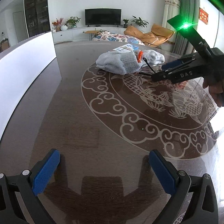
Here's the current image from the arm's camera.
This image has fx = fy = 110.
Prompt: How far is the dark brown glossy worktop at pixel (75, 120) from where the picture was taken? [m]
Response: about 0.138 meters

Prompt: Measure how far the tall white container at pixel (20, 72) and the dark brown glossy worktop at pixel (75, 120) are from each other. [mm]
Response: about 163 millimeters

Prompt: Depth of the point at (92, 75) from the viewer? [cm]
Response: about 21.1 centimeters

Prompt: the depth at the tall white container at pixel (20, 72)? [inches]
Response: about 5.6 inches

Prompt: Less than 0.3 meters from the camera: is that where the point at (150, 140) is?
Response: yes

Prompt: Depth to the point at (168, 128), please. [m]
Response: about 0.141 meters

